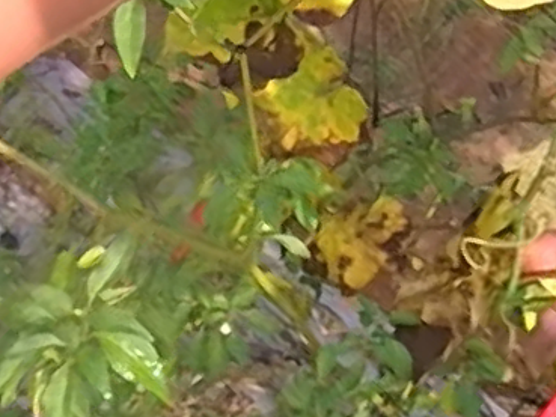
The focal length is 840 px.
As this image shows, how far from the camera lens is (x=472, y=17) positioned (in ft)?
2.03

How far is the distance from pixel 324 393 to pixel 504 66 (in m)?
0.33

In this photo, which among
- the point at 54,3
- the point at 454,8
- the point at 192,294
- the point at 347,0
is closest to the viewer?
the point at 54,3

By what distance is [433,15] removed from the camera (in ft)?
2.05

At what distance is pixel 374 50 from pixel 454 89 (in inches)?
2.68

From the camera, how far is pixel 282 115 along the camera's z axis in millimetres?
490

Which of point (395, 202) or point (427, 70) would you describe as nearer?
point (395, 202)

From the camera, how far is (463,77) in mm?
636

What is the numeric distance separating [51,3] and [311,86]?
0.876ft

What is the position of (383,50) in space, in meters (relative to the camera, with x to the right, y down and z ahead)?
(0.081, -0.122, 0.645)

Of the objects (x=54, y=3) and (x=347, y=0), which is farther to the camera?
(x=347, y=0)

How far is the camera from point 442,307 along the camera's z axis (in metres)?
0.48

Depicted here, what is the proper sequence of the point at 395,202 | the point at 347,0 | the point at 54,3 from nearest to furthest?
the point at 54,3 → the point at 347,0 → the point at 395,202

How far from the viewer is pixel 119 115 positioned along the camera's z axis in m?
0.59

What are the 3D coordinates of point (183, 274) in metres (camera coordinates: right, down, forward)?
(-0.051, 0.036, 0.457)

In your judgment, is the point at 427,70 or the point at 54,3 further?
the point at 427,70

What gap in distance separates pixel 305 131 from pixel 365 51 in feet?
0.58

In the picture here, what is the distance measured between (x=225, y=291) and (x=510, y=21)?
1.033 feet

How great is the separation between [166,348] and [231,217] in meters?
0.08

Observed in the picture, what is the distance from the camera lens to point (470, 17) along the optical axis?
62.0 cm

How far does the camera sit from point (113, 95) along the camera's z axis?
591 mm

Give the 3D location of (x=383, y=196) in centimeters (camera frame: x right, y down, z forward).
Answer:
(6.7, -0.8, 53.3)

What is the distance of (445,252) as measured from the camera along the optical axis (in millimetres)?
492
